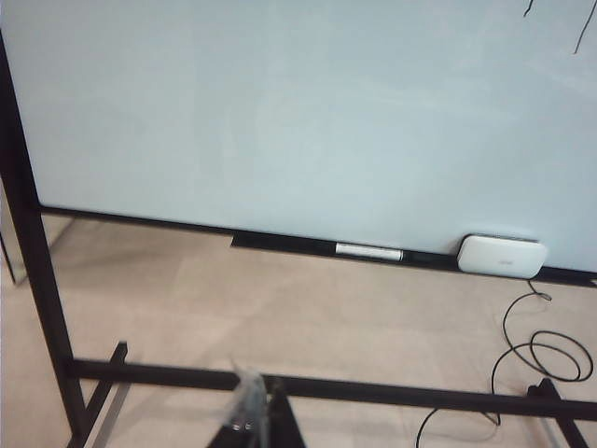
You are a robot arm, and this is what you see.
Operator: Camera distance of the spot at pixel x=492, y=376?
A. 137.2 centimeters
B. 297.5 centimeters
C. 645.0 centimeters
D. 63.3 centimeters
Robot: A
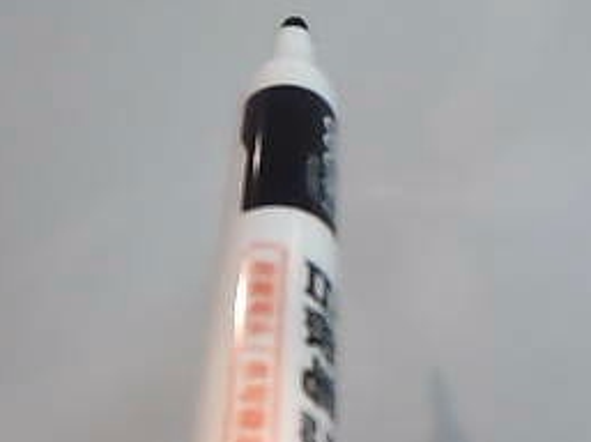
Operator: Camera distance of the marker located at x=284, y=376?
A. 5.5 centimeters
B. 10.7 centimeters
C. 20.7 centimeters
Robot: B
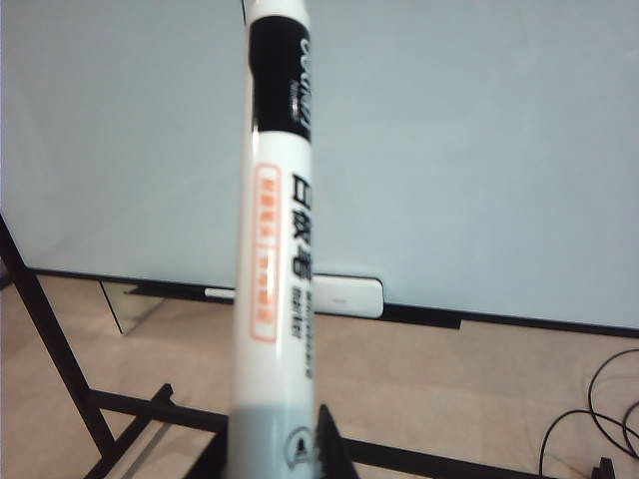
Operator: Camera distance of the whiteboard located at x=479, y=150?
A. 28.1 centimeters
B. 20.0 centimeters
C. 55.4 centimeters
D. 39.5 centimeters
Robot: C
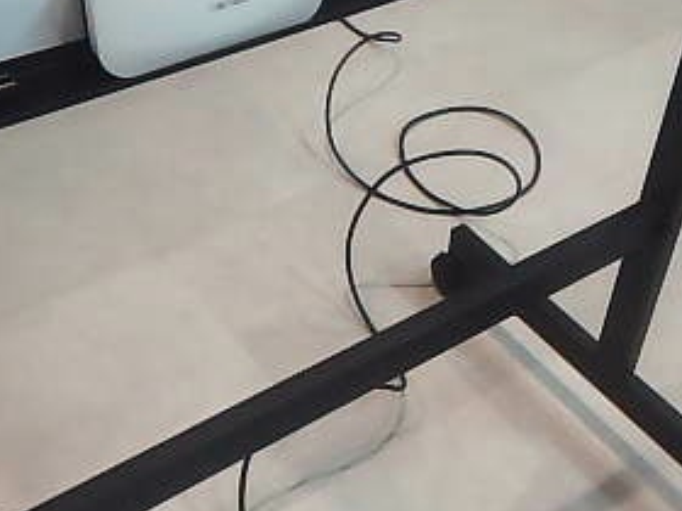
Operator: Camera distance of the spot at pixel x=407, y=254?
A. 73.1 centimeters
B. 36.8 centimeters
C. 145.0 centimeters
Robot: C
